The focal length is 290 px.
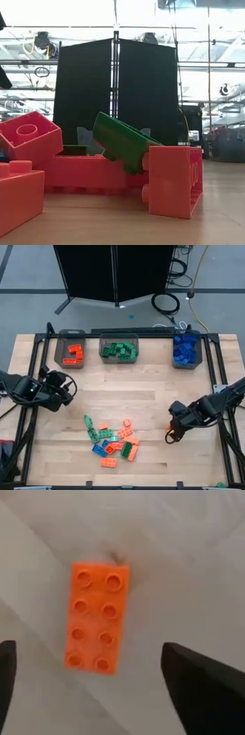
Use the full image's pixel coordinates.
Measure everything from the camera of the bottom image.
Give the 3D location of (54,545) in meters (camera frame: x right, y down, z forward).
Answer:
(-0.042, -0.041, 0.170)

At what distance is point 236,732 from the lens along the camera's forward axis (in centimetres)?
7.6

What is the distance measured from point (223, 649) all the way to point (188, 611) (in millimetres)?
28

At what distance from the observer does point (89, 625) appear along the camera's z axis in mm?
154

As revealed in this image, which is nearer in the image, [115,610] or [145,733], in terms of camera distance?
[115,610]

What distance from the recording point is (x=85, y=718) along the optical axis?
0.605ft

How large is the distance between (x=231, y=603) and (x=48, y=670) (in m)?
0.12

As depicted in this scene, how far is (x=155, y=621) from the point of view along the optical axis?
0.17 meters

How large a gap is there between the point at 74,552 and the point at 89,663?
6.6 cm

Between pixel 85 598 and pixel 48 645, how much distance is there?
4.8cm

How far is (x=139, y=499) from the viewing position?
0.517 feet

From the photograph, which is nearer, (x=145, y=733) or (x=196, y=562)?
(x=196, y=562)

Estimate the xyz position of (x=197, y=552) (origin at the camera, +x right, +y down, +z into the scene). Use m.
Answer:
(0.039, -0.032, 0.161)

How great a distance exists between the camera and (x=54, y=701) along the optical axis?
0.18 m

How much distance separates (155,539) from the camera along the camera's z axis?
160mm

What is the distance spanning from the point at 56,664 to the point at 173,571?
0.09 meters

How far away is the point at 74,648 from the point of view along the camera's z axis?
15.7cm

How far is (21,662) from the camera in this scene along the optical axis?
18.5cm

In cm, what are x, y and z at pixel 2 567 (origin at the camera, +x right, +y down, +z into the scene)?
(-7.7, -2.9, 17.3)

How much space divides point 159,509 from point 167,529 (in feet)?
0.04
